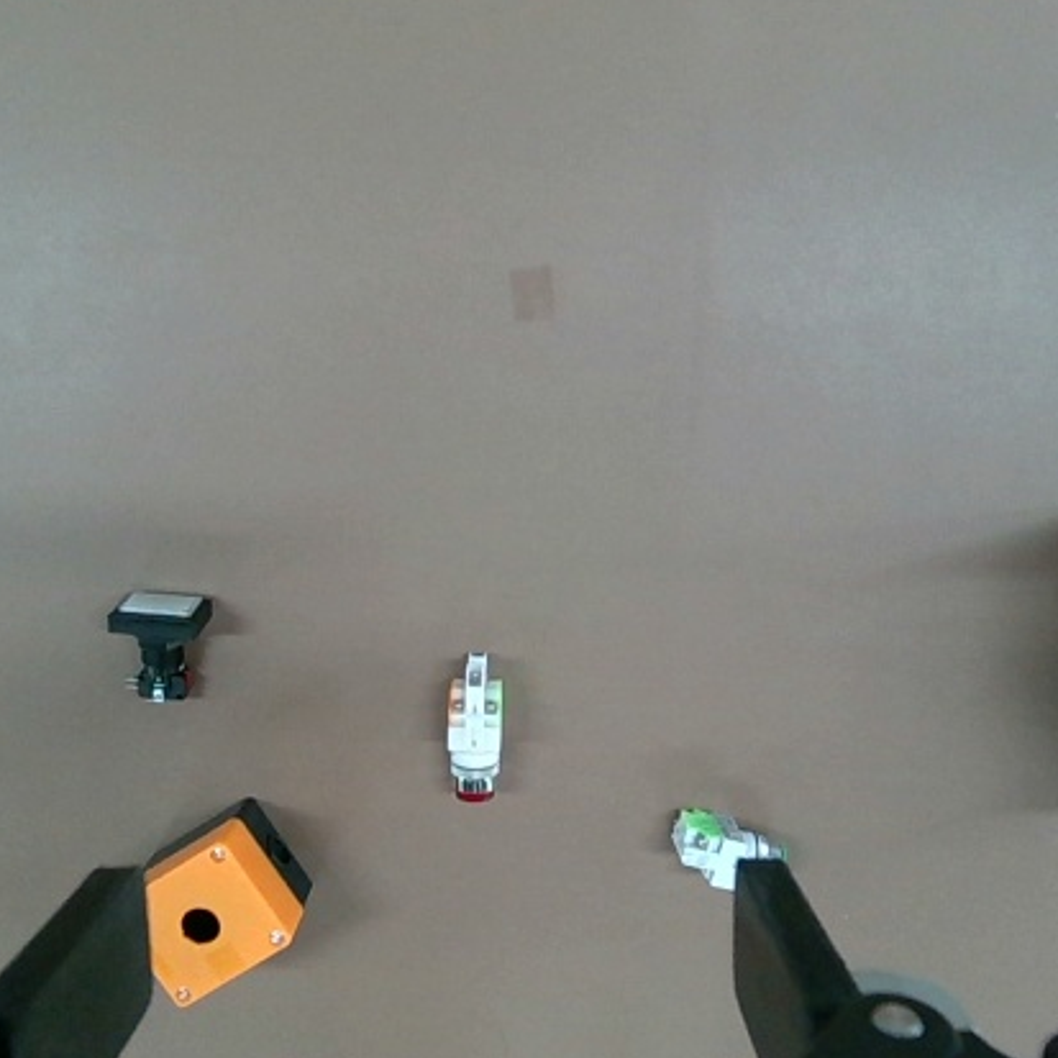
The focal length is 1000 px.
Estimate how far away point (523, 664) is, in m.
0.587
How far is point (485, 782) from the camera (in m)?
0.570
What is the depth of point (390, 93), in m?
0.542
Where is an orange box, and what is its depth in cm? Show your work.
Location: (226, 890)
Endpoints: (179, 841), (254, 963)
Apparent span = √((254 − 179)² + (963 − 841)²) = 143 px
True span ≈ 7.8 cm
Depth = focal length × true span / apparent span = 1000 × 7.8 / 143 = 54.5 cm
